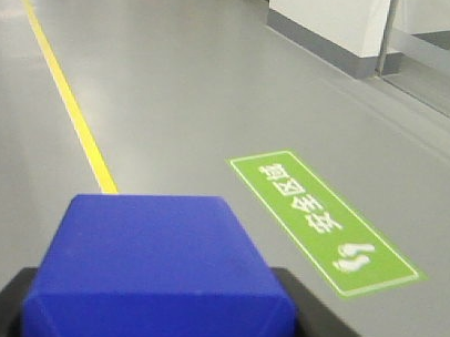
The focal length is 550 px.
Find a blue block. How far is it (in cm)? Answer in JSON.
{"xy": [154, 307], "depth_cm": 9.2}
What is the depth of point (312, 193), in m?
1.88
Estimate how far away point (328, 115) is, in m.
2.39
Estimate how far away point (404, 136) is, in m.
2.24
